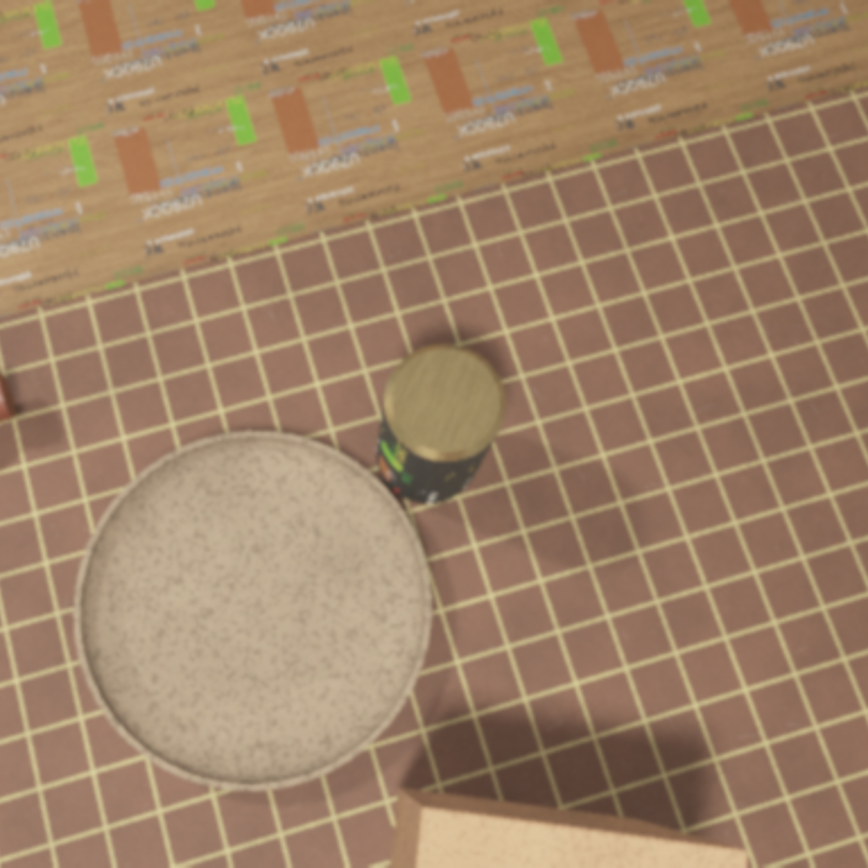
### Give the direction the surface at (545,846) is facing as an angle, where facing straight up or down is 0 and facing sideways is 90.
0 deg.

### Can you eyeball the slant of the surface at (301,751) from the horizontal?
26 deg.

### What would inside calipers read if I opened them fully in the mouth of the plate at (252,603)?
8.2 inches.

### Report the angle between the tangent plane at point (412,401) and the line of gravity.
90 deg.

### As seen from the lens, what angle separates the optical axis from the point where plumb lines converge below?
16 deg.

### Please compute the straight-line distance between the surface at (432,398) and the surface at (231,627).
7.8 inches.

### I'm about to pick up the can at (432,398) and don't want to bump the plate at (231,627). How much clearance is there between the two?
0.2 inches.

